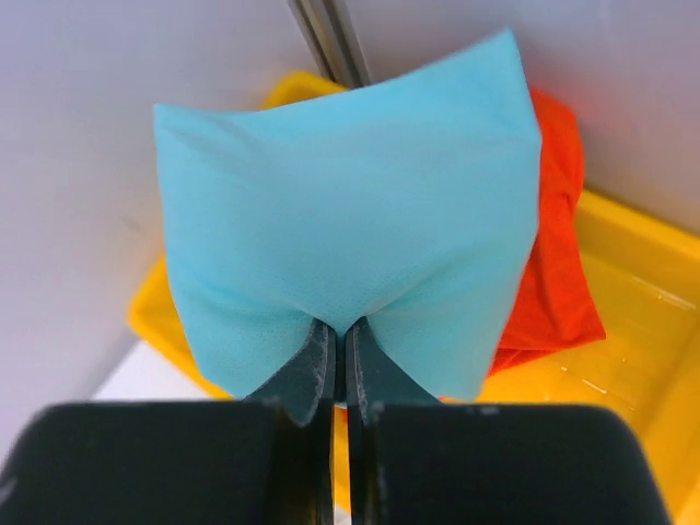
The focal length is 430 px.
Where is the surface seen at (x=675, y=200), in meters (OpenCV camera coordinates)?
(0.200, -0.038, 0.258)

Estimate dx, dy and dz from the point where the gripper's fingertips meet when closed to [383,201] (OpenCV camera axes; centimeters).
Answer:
(1.5, -4.4, 0.9)

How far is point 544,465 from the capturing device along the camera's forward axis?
0.031m

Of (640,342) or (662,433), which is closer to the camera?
(662,433)

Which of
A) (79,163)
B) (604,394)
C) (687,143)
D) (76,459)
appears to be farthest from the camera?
(604,394)

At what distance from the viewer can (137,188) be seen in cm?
30.7

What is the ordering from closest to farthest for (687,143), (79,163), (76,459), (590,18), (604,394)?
(76,459), (590,18), (687,143), (79,163), (604,394)

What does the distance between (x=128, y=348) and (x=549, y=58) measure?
40.9 centimetres

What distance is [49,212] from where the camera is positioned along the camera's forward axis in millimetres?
269

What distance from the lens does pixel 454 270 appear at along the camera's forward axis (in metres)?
0.145

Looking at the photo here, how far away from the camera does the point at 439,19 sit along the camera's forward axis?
26.9cm

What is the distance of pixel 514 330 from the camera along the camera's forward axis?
0.982 feet

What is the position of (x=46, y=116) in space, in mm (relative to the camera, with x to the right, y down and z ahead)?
(-168, -82, 236)

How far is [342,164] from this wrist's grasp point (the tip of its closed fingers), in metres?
0.062

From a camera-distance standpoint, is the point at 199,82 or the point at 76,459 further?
the point at 199,82

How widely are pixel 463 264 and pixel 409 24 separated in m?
0.221

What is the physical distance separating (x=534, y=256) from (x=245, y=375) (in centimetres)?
21.8

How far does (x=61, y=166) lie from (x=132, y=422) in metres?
0.284

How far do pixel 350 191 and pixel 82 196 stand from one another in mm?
213

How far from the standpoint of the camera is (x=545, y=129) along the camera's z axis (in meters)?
0.265

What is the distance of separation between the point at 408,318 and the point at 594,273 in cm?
24.3

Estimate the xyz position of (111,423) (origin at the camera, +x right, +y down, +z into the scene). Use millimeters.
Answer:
(-19, 13, 33)

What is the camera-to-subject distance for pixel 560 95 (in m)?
0.255

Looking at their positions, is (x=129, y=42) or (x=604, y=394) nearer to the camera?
(x=129, y=42)

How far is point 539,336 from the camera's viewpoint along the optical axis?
297 millimetres

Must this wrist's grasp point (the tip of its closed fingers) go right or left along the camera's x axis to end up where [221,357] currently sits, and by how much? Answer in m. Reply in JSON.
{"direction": "left", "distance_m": 0.042}

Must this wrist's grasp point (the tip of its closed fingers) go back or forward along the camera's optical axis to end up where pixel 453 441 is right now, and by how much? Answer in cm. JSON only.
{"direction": "back", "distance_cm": 11.7}
